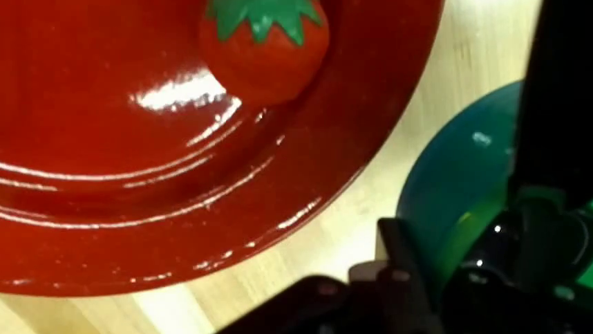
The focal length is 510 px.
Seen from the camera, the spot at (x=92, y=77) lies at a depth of 20.1 cm.
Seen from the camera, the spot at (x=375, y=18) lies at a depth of 19.0 cm.
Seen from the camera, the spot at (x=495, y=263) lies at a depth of 15.0 cm.
